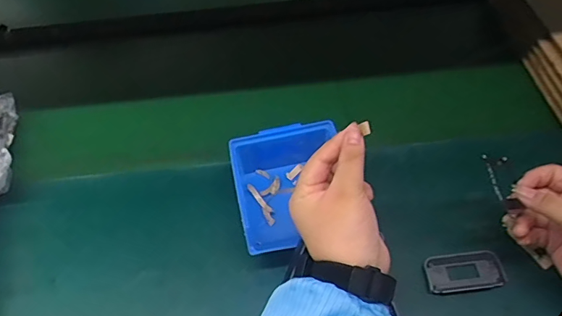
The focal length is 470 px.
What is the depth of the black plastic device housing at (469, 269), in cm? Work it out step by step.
Edges: (426, 277), (502, 268)
Actual size ~ 8.0 cm
Size in the image = sqrt((502 - 426)**2 + (277 - 268)**2) = 77 px
Distance = focal length * actual size / size in the image = 470 * 8.0 / 77 = 48.8 cm
